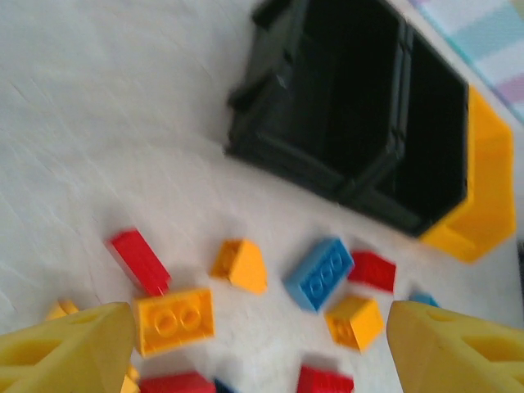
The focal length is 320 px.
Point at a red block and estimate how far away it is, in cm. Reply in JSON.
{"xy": [150, 273], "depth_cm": 18.8}
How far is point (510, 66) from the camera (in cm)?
58.6
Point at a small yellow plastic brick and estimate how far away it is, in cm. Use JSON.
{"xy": [355, 322], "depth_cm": 27.6}
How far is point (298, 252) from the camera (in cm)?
29.1
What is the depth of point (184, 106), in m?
0.25
